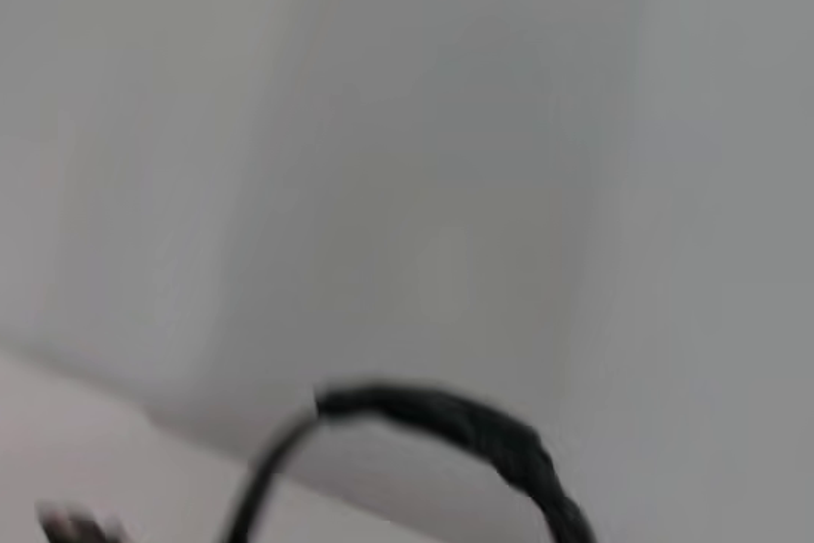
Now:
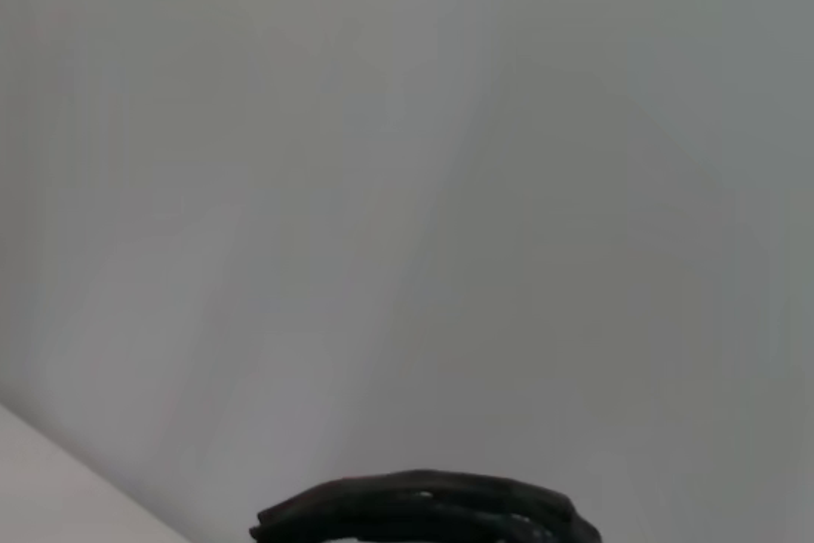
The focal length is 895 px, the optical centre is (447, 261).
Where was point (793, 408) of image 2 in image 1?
[576, 184]
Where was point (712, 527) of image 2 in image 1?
[524, 281]
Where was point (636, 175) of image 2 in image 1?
[449, 13]
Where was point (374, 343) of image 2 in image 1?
[243, 179]
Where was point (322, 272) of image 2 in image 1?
[188, 123]
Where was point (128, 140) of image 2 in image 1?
out of view
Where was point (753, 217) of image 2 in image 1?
[540, 39]
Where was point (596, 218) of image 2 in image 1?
[420, 52]
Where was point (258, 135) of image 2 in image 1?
[108, 2]
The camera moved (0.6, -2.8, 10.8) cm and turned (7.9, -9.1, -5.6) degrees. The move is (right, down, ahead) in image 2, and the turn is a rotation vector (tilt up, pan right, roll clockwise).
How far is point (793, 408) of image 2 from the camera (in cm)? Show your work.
In image 1: (576, 184)
Lens distortion: small
Corrected for the turn = (576, 184) rotated by (-7.9, 9.1, 5.6) degrees = (727, 328)
Disparity in y = 328 - 408 = -80 px
Pixels from centre = 328 - 261 = 67 px
Depth = (focal length · move down - pixels from centre · move ahead) / disparity = (895 · (-2.8) - 67 · 10.8) / (-80) = (-2506 - 723.6) / (-80) = -3229.6 / (-80) = 40.4 cm
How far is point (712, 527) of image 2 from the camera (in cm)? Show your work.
In image 1: (524, 281)
Lens distortion: small
Corrected for the turn = (524, 281) rotated by (-7.9, 9.1, 5.6) degrees = (664, 423)
Disparity in y = 423 - 527 = -104 px
Pixels from centre = 423 - 261 = 162 px
Depth = (focal length · move down - pixels from centre · move ahead) / disparity = (895 · (-2.8) - 162 · 10.8) / (-104) = (-2506 - 1749.6) / (-104) = -4255.6 / (-104) = 40.9 cm
